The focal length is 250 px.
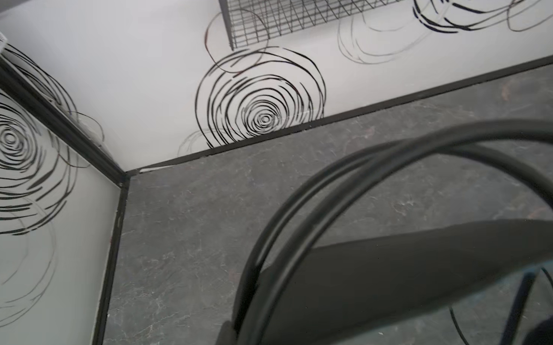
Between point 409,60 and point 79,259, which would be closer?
point 79,259

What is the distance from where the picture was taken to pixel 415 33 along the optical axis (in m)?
0.559

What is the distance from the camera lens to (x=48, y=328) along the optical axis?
0.387 metres

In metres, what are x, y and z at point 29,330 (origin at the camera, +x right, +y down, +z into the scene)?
(-0.418, 0.251, 0.358)

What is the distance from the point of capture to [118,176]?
648 mm

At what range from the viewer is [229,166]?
60.2 cm

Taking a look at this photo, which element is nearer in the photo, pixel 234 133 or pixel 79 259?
pixel 79 259

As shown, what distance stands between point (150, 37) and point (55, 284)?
0.477 meters

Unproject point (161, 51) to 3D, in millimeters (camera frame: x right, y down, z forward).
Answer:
(-226, -220, 478)

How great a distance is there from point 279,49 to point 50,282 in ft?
2.028

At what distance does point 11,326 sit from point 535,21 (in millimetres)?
1087

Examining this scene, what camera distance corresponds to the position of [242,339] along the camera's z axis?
6.7cm

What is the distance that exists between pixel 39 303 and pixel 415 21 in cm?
85.6

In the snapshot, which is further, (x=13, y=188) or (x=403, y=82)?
(x=403, y=82)

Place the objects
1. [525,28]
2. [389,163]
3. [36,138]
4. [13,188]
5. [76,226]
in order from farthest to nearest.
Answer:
[525,28], [76,226], [36,138], [13,188], [389,163]

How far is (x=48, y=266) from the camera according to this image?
0.417 m

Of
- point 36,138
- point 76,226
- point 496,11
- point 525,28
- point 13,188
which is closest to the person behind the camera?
point 13,188

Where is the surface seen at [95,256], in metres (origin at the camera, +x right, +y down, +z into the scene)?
(-0.428, 0.185, 0.529)

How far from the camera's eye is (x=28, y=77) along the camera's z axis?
1.472ft

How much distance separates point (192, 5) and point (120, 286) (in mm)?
526

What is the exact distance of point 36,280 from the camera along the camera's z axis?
1.277ft

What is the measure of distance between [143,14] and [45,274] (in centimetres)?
47.9

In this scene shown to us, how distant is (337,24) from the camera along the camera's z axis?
51.5 cm
